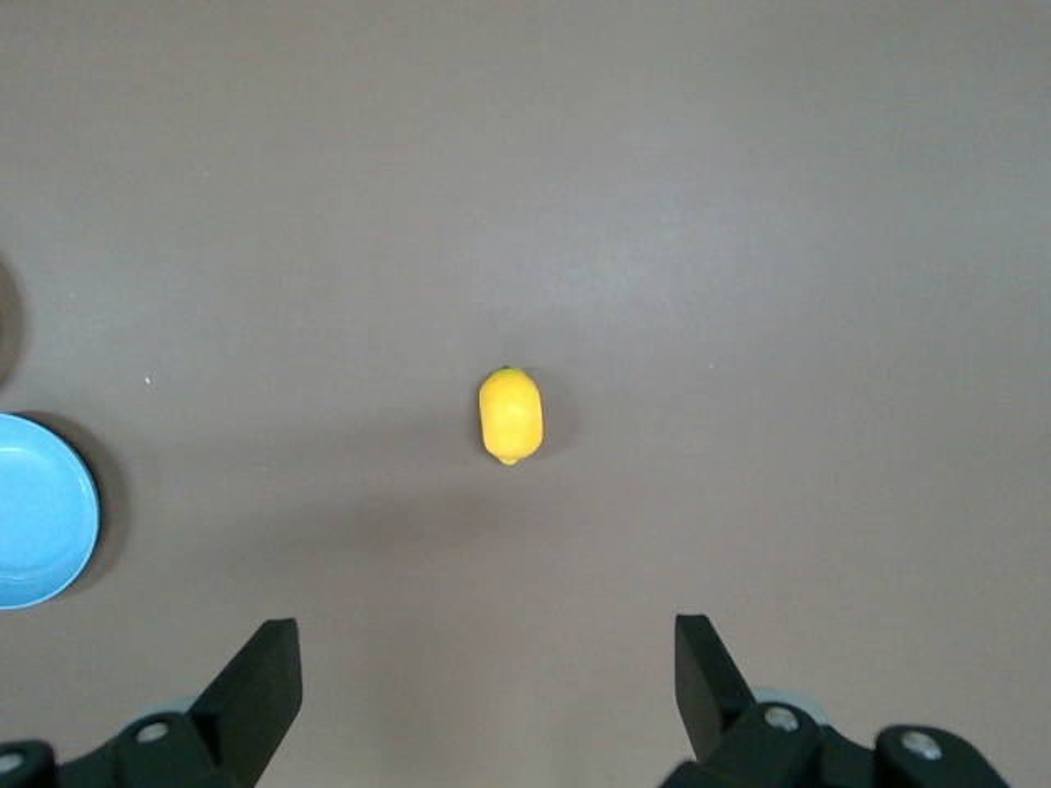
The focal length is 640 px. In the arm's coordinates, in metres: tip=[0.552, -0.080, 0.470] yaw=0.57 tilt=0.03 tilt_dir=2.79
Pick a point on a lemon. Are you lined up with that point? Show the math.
Lemon: pixel (509, 398)
Going straight down, the gripper lands at: (521, 420)
Gap right in the image ≈ -0.010 m
Gap up in the image ≈ 0.021 m
Image right, in the arm's axes = (cos(yaw), sin(yaw)) = (cos(0.57), sin(0.57)) = (0.842, 0.540)
Image up, in the arm's axes = (-sin(yaw), cos(yaw)) = (-0.540, 0.842)
Move = gap right · image right + gap up · image up = -0.010 · (0.842, 0.540) + 0.021 · (-0.540, 0.842) = (-0.020, 0.012) m
New position = tip + move = (0.552, -0.080) + (-0.020, 0.012) = (0.532, -0.068) m
Distance to move = √((-0.020)² + 0.012²) = 0.023 m
Lined up (within 0.02 m)? 0.023 ≥ 0.02, so no
